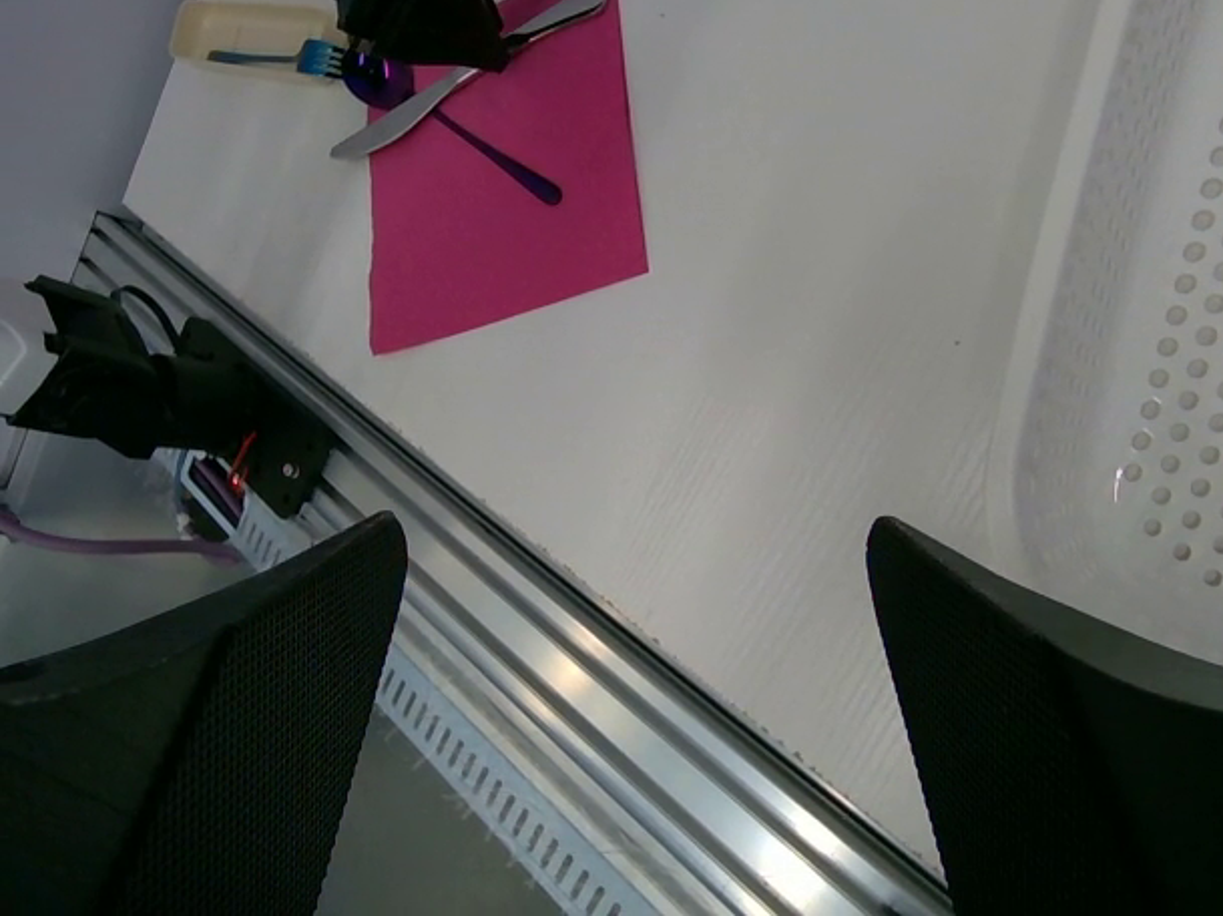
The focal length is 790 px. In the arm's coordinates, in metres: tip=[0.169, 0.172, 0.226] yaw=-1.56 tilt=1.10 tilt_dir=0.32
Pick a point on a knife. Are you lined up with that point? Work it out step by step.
Knife: pixel (583, 3)
Spot straight below the gripper: (899, 539)
Offset right in the image ~ -0.161 m
Offset up in the image ~ 0.301 m
Image right, in the arm's axes = (cos(yaw), sin(yaw)) = (cos(-1.56), sin(-1.56)) = (0.011, -1.000)
Image up, in the arm's axes = (-sin(yaw), cos(yaw)) = (1.000, 0.011)
Move = offset right * image right + offset up * image up = -0.161 * (0.011, -1.000) + 0.301 * (1.000, 0.011) = (0.299, 0.164) m
Target = tip + move = (0.169, 0.172) + (0.299, 0.164) = (0.468, 0.336) m
Distance to move = sqrt(0.299**2 + 0.164**2) = 0.341 m
Lined up (within 0.02 m)? 0.341 >= 0.02, so no
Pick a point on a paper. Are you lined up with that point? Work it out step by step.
Paper: pixel (470, 252)
Spot straight below the gripper: (899, 539)
Offset right in the image ~ -0.244 m
Offset up in the image ~ 0.171 m
Image right, in the arm's axes = (cos(yaw), sin(yaw)) = (cos(-1.56), sin(-1.56)) = (0.011, -1.000)
Image up, in the arm's axes = (-sin(yaw), cos(yaw)) = (1.000, 0.011)
Move = offset right * image right + offset up * image up = -0.244 * (0.011, -1.000) + 0.171 * (1.000, 0.011) = (0.168, 0.246) m
Target = tip + move = (0.169, 0.172) + (0.168, 0.246) = (0.337, 0.418) m
Distance to move = sqrt(0.168**2 + 0.246**2) = 0.298 m
Lined up (within 0.02 m)? 0.298 >= 0.02, so no
